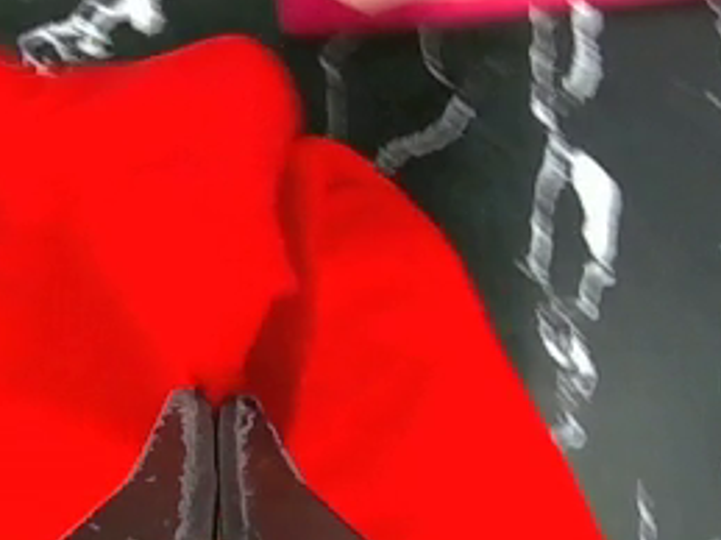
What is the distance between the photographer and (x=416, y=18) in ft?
0.91

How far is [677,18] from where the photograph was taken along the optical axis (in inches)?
11.33

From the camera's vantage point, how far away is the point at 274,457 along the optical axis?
0.12m

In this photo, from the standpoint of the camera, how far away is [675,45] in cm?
28.8

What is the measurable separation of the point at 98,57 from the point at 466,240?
0.10 metres

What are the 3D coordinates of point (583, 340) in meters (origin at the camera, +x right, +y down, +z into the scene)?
(0.056, 0.018, 0.288)

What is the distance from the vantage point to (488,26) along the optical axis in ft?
0.93

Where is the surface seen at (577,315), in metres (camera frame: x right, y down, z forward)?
(0.055, 0.012, 0.288)

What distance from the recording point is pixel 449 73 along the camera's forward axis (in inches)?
11.13

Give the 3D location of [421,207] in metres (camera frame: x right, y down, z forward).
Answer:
(0.015, -0.016, 0.283)

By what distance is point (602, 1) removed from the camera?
0.938 feet

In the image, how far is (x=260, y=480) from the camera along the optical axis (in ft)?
0.36

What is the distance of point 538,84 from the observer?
0.935 ft
